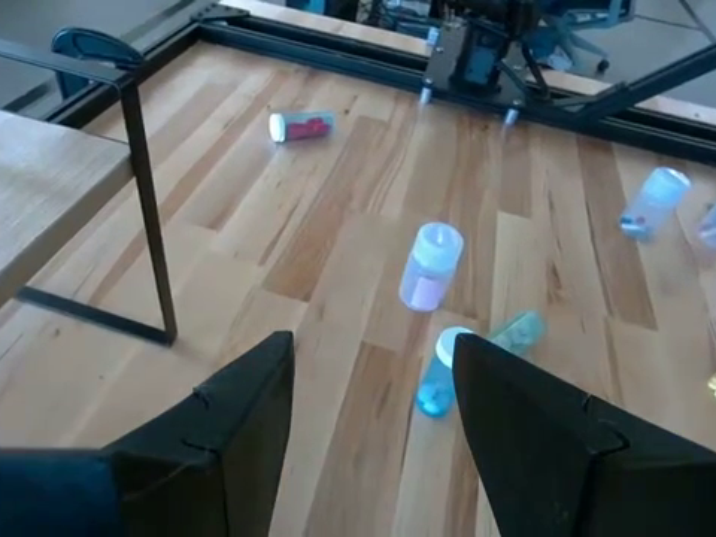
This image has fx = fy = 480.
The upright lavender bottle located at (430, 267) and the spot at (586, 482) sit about 27.1 cm from each other.
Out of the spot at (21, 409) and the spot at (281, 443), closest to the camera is the spot at (281, 443).
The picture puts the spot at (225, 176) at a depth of 44.2 cm.
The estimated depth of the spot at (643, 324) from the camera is 39.0 cm.
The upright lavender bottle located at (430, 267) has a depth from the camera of 33.1 cm.
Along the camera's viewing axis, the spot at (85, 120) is 46.7 cm out.
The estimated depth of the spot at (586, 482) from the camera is 6.2 cm.
